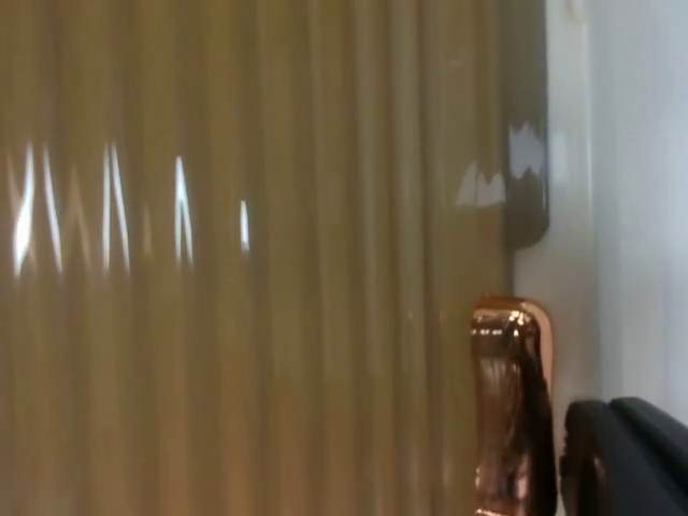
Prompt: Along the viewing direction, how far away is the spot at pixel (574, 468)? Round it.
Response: It's 11 centimetres away.

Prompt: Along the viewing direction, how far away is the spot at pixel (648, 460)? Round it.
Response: It's 9 centimetres away.

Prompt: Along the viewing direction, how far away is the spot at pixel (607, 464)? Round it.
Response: It's 9 centimetres away.

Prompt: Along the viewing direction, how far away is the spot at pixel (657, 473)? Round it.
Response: It's 9 centimetres away.

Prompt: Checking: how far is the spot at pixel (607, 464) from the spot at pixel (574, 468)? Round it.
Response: Roughly 2 centimetres.

